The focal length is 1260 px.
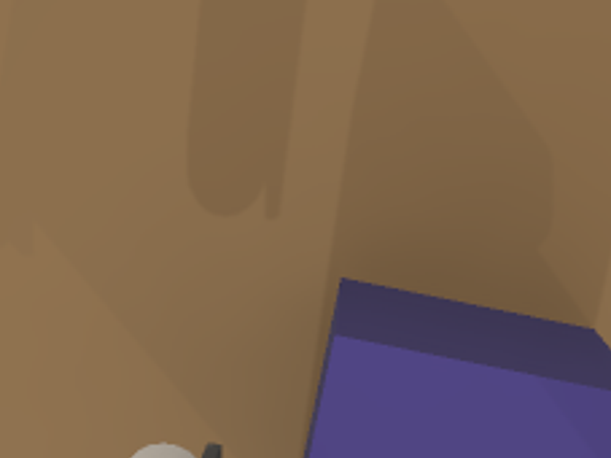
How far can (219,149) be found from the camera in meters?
0.162

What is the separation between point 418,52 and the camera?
0.159 metres

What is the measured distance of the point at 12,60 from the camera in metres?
0.162

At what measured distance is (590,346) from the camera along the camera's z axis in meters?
0.151

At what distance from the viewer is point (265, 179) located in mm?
163

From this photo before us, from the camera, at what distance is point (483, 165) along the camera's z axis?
0.528 feet
